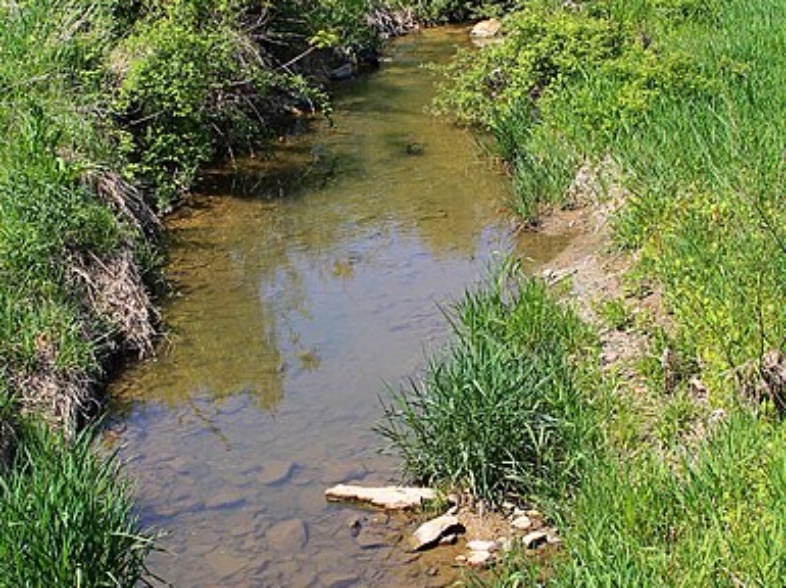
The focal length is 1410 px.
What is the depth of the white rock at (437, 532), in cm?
714.8
